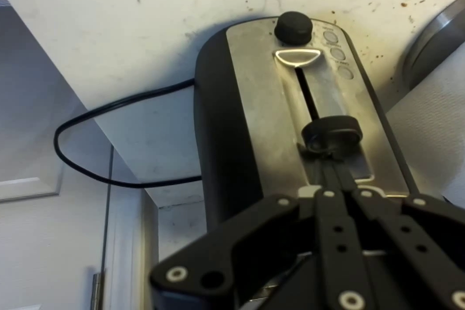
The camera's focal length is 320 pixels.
### depth from camera for the round knob
Options: 15.1 in | 9.3 in
9.3 in

### How wide is the round knob, for grasping purposes?
1.1 in

### what is distance of the dark toaster lever to the camera
Options: 2.2 in | 7.3 in | 4.0 in | 13.3 in
7.3 in

